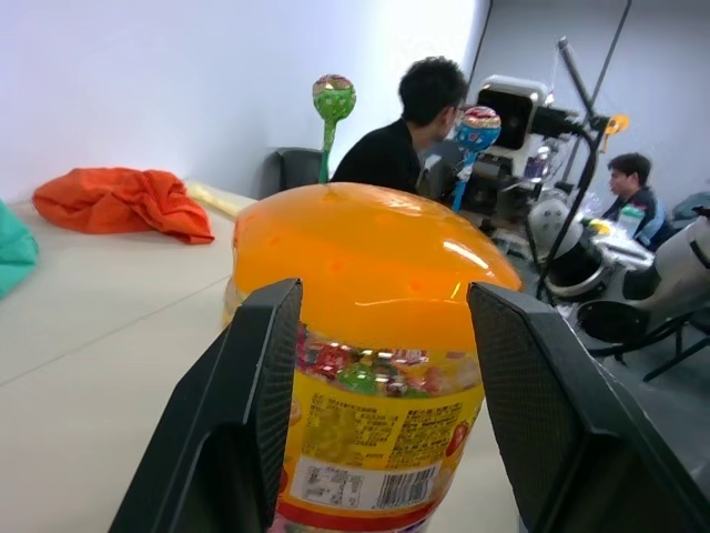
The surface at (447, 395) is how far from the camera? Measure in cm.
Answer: About 17.0 centimeters from the camera.
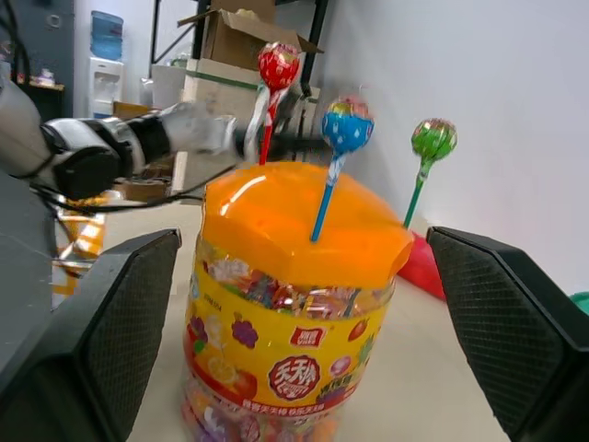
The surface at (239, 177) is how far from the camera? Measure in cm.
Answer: About 23.1 centimeters from the camera.
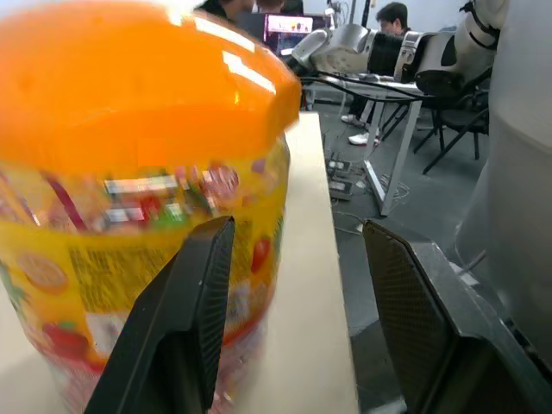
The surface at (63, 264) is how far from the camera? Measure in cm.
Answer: About 10.5 centimeters from the camera.
